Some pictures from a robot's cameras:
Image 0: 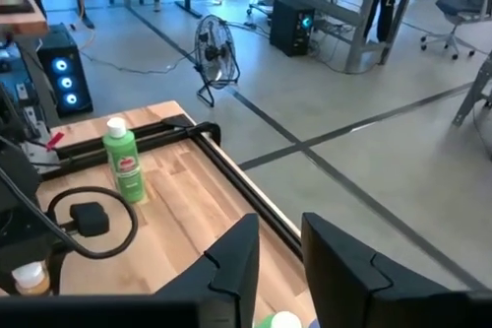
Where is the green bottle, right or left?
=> left
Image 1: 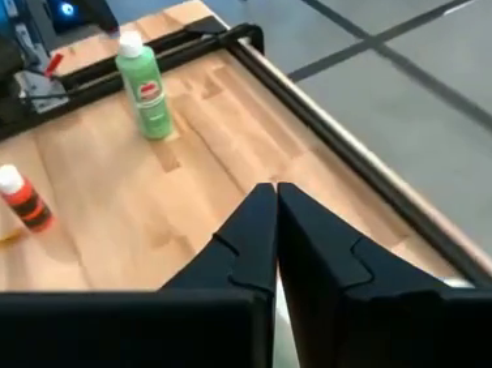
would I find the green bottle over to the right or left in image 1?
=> left
